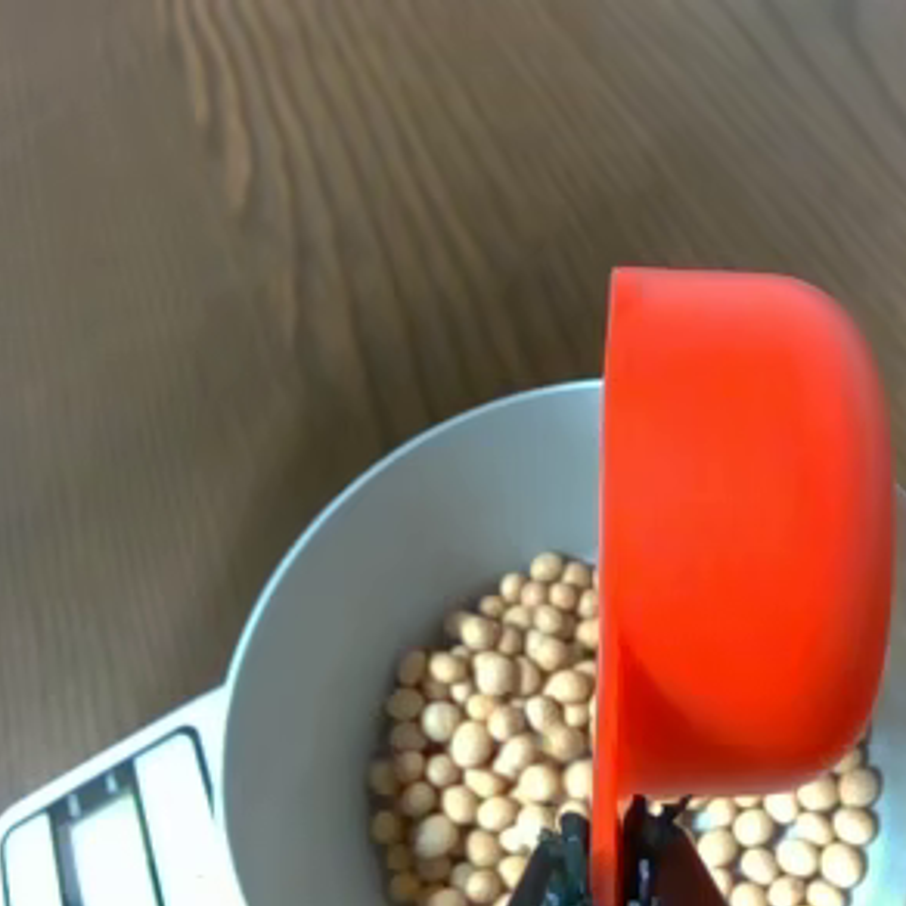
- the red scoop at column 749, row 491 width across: 3 centimeters
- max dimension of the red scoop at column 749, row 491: 6 centimeters
